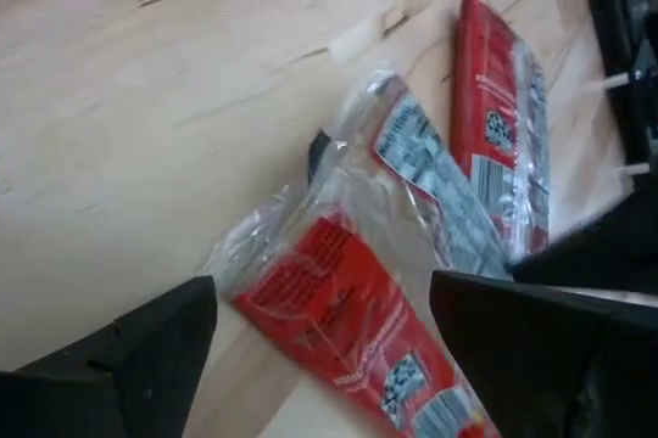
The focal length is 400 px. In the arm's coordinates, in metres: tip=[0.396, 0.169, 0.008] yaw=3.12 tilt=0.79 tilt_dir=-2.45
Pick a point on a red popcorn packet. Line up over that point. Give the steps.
Red popcorn packet: pixel (500, 151)
Going straight down, the gripper lands at: (317, 291)
Error right in the image ≈ 0.107 m
Error up in the image ≈ 0.060 m
Image right, in the arm's axes = (cos(yaw), sin(yaw)) = (cos(3.12), sin(3.12)) = (-1.000, 0.022)
Image up, in the arm's axes = (-sin(yaw), cos(yaw)) = (-0.022, -1.000)
Move = error right · image right + error up · image up = 0.107 · (-1.000, 0.022) + 0.060 · (-0.022, -1.000) = (-0.108, -0.058) m
New position = tip + move = (0.396, 0.169) + (-0.108, -0.058) = (0.288, 0.111) m
Distance to move = √((-0.108)² + (-0.058)²) = 0.123 m
Already lined up (within 0.02 m)? 0.123 ≥ 0.02, so no
